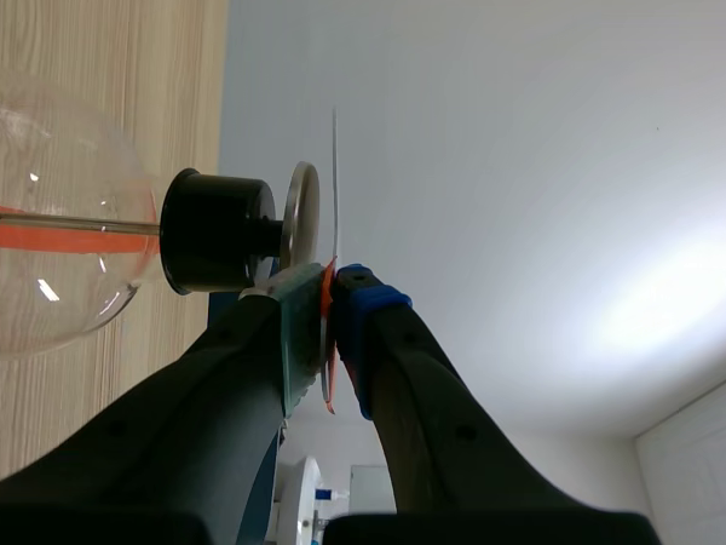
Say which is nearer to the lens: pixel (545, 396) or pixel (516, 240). pixel (516, 240)
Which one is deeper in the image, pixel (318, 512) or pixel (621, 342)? pixel (318, 512)
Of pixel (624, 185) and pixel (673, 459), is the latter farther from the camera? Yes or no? yes
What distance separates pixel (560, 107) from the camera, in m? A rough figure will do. 1.1 m
